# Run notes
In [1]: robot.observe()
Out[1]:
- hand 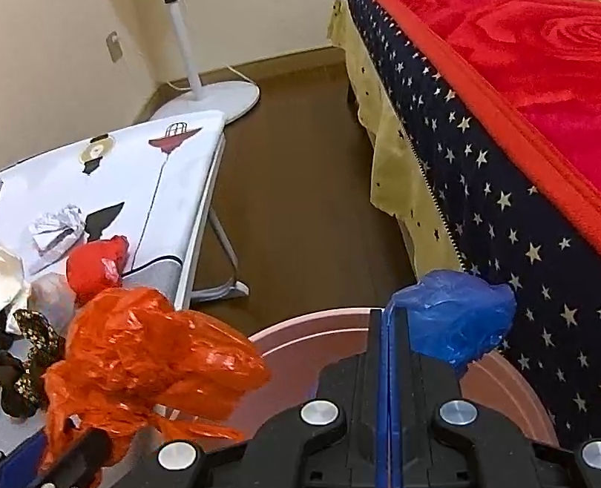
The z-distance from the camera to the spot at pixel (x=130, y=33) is 1.395 m.
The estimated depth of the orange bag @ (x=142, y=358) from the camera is 0.203 m.
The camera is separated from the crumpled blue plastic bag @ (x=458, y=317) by 0.130 m.
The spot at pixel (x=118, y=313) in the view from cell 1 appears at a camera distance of 0.209 m.
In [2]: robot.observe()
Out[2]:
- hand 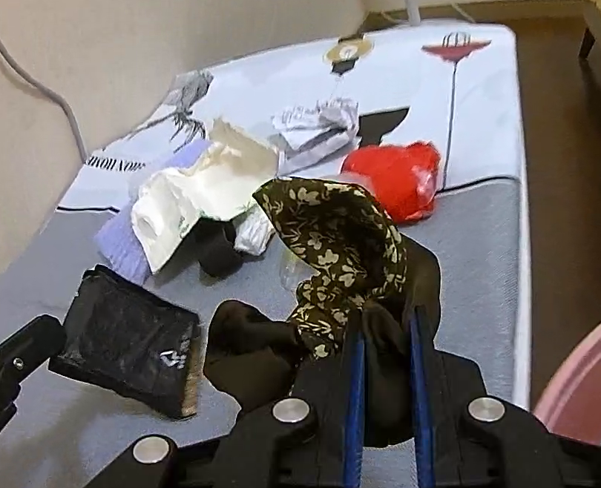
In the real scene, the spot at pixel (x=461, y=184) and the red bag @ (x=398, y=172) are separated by 0.047 m, point to point.
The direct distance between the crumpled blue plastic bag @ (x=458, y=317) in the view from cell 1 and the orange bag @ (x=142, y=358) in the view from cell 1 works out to 0.147 m.
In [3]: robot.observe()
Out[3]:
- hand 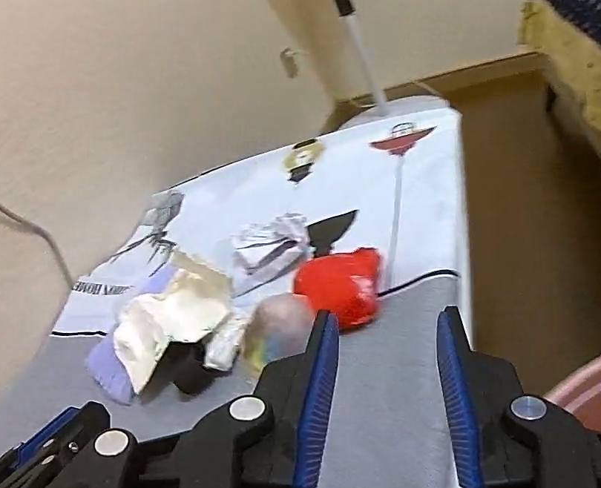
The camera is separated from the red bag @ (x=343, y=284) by 0.316 m.
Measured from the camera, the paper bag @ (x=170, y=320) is 0.362 m away.
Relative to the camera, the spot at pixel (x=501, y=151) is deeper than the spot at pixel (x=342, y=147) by 0.534 m.
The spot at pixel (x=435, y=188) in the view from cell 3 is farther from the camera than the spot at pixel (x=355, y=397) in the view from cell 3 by 0.136 m.
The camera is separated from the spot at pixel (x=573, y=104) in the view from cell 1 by 0.230 m.
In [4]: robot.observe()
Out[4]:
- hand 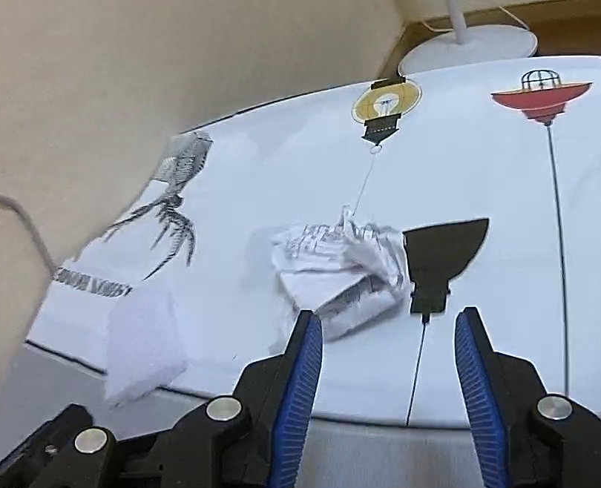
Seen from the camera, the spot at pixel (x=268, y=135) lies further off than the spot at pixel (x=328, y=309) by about 0.220 m.
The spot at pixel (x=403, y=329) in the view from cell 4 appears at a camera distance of 0.218 m.
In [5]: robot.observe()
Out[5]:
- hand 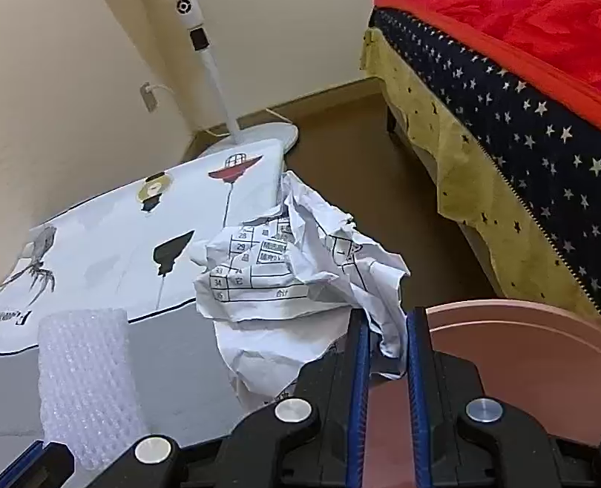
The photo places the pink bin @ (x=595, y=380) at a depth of 0.255 m.
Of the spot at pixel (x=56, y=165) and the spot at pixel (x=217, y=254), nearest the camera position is the spot at pixel (x=217, y=254).
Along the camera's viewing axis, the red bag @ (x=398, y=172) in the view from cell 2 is 0.290 m out.
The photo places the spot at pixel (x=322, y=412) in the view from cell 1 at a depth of 0.081 m.
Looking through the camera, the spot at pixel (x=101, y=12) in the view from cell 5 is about 1.124 m away.
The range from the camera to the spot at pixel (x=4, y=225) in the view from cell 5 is 0.662 m.
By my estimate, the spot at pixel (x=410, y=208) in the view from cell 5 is 1.067 m from the camera.
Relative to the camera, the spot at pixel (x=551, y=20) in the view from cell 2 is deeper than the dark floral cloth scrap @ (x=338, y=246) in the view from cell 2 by 1.145 m.
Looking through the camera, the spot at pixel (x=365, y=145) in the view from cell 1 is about 1.189 m away.
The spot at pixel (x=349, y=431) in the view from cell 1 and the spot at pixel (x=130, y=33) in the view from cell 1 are 1.636 m apart.
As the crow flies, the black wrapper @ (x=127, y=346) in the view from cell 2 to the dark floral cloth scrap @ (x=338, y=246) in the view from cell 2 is 0.164 m.
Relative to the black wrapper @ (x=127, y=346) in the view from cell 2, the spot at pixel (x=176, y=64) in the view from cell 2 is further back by 0.432 m.
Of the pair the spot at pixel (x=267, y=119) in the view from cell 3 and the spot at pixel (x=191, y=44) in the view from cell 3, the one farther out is the spot at pixel (x=267, y=119) in the view from cell 3.
